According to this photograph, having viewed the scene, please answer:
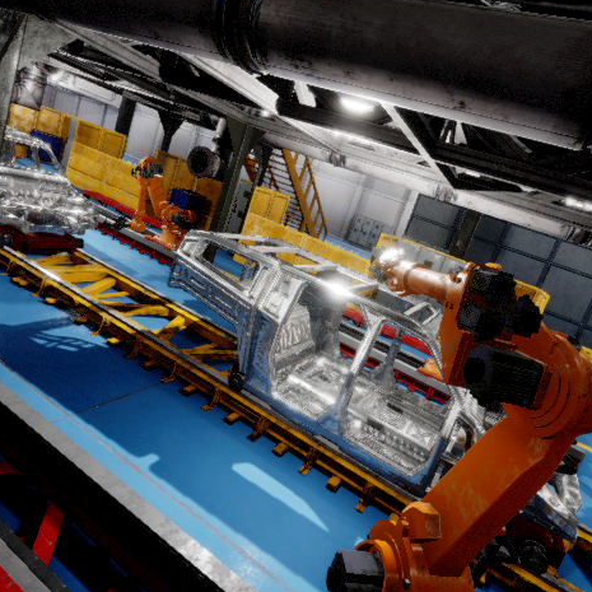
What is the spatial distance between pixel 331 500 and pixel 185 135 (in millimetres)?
37173

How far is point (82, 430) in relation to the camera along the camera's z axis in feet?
12.8

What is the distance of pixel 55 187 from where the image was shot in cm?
782

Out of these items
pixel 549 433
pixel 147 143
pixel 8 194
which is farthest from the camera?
pixel 147 143

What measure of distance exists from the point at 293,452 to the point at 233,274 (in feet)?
22.1

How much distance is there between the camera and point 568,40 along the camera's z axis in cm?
146

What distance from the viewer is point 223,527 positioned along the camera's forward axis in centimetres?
335

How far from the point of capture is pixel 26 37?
14.0 ft

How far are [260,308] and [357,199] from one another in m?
26.0

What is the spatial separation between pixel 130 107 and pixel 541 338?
65.7ft

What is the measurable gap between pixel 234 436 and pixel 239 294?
4.88 feet

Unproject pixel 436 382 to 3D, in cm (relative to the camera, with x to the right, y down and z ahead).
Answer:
(238, 144, 677)

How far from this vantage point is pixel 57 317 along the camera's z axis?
5.72 metres

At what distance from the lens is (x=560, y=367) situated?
4.73 feet

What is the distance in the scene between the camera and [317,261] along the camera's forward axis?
18.1 feet

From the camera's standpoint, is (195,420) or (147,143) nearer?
(195,420)

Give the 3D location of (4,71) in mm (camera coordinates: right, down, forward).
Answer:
(-2861, -2234, 4181)

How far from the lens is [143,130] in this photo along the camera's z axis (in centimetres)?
3824

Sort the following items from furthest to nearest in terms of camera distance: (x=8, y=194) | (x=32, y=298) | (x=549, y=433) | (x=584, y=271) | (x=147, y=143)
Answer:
(x=147, y=143)
(x=584, y=271)
(x=8, y=194)
(x=32, y=298)
(x=549, y=433)

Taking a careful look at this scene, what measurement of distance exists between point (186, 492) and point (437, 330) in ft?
8.81

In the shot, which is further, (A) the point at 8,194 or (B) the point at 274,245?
(A) the point at 8,194

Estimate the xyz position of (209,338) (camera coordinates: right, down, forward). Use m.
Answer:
(-1.27, 0.61, 6.33)
